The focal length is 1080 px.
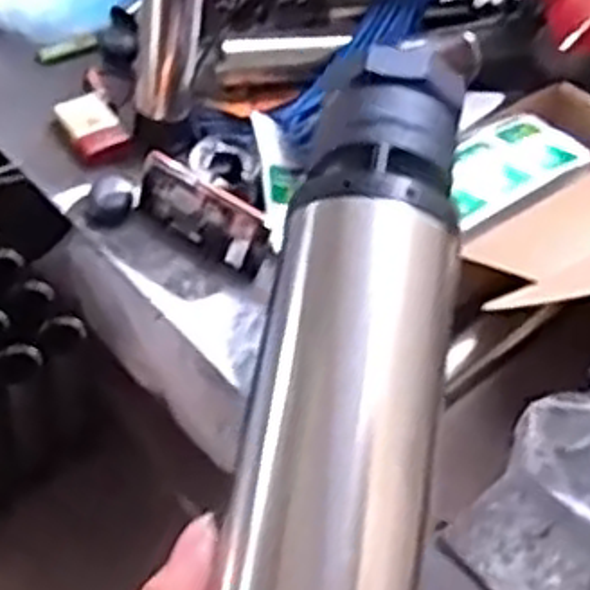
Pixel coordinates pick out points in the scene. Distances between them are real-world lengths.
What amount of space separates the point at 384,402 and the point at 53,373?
1.211 meters

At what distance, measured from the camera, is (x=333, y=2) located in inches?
57.21

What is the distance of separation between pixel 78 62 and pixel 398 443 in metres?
1.134

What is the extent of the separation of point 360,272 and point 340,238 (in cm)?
1.4

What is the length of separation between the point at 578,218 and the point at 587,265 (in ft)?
0.310

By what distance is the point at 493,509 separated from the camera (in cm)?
74.1

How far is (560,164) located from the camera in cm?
110.1

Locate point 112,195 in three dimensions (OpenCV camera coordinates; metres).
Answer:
(-0.205, -0.112, 1.199)

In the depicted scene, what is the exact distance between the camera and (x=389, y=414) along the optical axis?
0.349 meters

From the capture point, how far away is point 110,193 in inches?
47.20

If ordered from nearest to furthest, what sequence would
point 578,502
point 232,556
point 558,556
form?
point 232,556, point 558,556, point 578,502

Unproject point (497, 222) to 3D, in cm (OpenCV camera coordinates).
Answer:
(19.3, -7.1, 105.4)

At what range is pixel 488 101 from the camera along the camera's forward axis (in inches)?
49.55

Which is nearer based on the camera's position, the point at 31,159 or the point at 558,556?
the point at 558,556

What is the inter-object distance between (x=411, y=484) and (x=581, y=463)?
566mm

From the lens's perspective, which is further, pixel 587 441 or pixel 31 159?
pixel 31 159

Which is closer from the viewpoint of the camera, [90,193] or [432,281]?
[432,281]

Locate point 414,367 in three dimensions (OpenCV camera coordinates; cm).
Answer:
(3.9, 2.4, 36.1)

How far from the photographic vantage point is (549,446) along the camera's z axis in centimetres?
87.1

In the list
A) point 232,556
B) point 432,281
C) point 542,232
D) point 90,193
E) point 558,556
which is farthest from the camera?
point 90,193

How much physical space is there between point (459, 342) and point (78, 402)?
0.670 m

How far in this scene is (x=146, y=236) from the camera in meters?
1.217

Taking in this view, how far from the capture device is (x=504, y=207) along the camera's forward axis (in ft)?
3.498
